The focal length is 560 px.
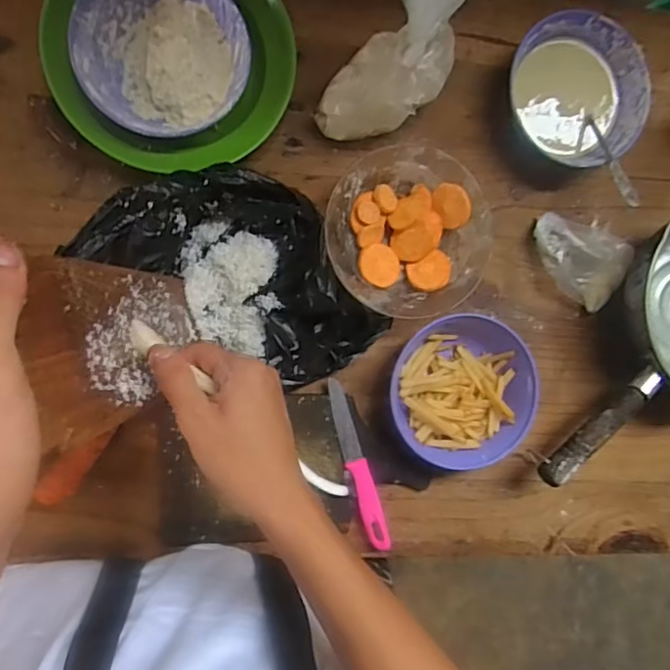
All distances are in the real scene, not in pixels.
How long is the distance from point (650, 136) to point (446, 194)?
0.961 feet

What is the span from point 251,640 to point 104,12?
1.766 ft

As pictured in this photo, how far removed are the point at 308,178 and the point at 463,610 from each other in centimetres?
152.0

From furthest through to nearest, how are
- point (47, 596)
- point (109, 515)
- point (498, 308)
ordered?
point (498, 308)
point (109, 515)
point (47, 596)

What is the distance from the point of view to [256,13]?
1.704ft

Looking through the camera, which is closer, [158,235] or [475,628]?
[158,235]

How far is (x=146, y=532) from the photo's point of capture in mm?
535

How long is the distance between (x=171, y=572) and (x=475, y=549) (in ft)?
1.074

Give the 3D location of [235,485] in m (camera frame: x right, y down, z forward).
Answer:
(-0.059, 0.090, 0.332)

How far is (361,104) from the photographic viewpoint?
52.2 centimetres

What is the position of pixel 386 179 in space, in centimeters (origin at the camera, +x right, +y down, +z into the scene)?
(5.1, -15.5, 56.6)

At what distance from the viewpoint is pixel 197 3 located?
1.750 feet

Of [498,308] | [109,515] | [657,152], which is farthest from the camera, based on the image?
[657,152]

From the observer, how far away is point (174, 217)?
0.494 m

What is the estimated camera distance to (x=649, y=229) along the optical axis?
25.66 inches

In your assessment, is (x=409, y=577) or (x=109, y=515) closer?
(x=109, y=515)

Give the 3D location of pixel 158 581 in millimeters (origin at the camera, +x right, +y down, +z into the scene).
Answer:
(-139, 194, 438)

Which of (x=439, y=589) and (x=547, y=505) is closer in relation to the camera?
(x=547, y=505)

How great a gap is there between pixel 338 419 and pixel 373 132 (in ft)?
0.943

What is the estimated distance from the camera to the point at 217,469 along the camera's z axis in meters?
0.333

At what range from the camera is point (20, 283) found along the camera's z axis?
20.6cm

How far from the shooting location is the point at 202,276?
535 mm

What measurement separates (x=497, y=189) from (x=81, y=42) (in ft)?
1.423
